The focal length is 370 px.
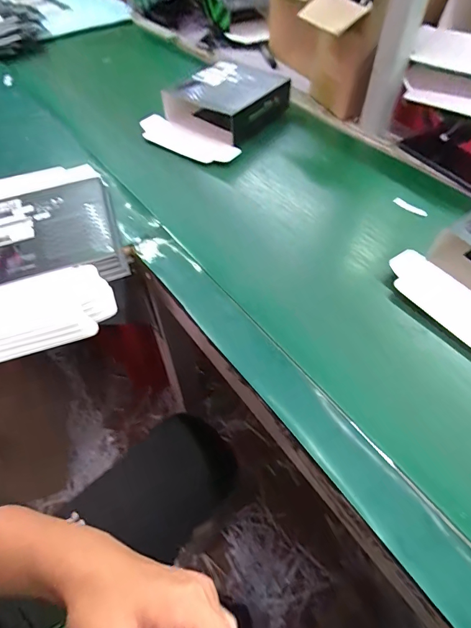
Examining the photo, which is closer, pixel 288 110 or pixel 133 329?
pixel 288 110

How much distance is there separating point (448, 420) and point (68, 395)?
108.6 centimetres

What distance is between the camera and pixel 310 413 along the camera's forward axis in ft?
1.14

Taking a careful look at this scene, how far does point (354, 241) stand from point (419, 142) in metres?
0.22

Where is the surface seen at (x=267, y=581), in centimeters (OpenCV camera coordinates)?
(7.7, 64.4, 89.9)

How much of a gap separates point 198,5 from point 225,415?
4.145ft

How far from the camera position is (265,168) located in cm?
69.4

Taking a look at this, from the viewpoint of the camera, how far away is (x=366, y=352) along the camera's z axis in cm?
44.5

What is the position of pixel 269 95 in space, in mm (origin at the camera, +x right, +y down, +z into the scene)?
(61, -392, 670)

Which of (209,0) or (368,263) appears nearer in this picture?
(368,263)

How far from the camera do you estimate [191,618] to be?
0.731 ft

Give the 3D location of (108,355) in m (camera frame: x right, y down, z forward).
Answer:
(-0.424, 0.140, 1.246)

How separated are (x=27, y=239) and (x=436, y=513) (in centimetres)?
53.3

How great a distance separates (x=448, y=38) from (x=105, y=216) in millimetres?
610

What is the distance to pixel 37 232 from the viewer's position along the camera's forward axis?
1.617 ft

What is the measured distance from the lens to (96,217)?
500 mm

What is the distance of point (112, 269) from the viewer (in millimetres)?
461

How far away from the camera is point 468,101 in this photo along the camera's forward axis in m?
0.60

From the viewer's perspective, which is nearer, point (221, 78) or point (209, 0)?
point (221, 78)

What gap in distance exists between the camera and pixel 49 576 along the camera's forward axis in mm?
254

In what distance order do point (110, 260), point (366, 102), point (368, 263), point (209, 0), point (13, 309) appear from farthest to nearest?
point (209, 0)
point (368, 263)
point (366, 102)
point (110, 260)
point (13, 309)

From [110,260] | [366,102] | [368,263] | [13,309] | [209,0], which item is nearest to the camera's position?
[13,309]

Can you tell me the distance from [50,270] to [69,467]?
86.0 cm
